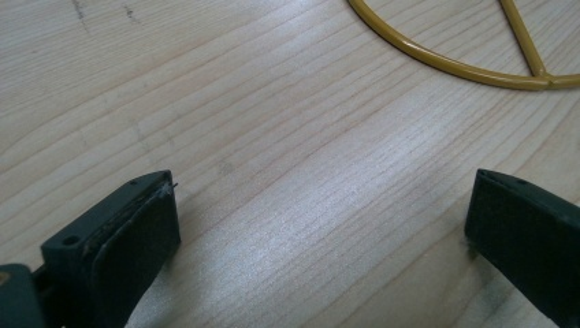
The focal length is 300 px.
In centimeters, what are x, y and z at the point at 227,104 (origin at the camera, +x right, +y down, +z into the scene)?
(-2.7, -2.6, 12.9)

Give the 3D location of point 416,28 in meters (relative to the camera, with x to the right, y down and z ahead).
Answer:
(0.063, -0.069, 0.148)

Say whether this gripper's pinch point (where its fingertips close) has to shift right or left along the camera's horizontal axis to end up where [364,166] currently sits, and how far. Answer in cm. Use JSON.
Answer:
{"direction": "right", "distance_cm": 2.0}

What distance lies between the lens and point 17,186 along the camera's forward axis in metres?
0.112

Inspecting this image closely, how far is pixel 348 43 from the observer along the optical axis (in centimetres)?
14.5

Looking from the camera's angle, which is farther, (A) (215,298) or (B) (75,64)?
(B) (75,64)

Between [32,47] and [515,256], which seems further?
[32,47]

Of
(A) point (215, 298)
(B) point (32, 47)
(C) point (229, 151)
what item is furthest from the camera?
(B) point (32, 47)

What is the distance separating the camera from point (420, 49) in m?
0.138

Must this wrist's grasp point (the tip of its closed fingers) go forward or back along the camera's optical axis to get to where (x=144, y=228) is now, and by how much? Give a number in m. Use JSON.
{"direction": "back", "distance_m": 0.044}

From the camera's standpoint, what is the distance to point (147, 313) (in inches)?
3.47

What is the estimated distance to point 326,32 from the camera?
14.8 cm

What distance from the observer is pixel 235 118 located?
126 millimetres

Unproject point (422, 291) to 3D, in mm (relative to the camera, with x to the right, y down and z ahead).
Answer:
(44, 43, 98)

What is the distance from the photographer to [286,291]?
9.8 centimetres

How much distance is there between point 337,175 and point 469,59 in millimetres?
89

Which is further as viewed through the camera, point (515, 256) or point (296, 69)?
point (296, 69)

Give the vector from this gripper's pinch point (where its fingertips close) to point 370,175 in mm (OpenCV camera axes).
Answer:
(22, -3, 2)

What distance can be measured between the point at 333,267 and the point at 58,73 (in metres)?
0.147

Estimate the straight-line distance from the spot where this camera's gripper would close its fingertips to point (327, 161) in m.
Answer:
0.011

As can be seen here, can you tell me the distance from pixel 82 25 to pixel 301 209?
0.473ft

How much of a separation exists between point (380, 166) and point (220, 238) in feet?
0.219

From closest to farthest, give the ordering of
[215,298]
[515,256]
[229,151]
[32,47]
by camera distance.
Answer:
[515,256]
[215,298]
[229,151]
[32,47]

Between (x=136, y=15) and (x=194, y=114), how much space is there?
72mm

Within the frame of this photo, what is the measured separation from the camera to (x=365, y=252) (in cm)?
10.4

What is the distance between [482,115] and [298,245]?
0.096m

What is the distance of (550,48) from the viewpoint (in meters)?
0.140
